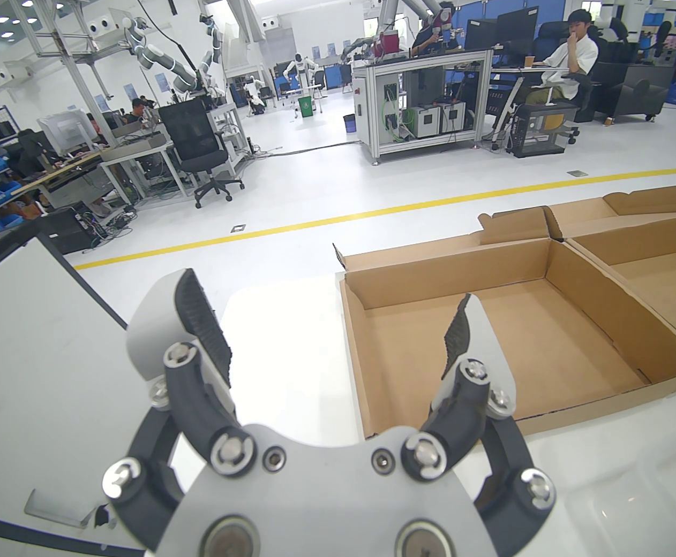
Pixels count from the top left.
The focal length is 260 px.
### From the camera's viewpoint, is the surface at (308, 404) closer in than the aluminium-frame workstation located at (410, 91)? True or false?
True

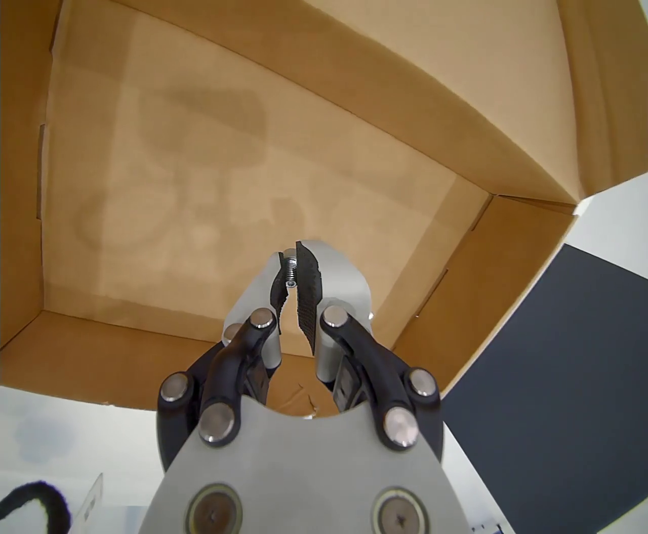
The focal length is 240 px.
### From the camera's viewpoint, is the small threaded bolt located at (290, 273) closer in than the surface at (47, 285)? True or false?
True

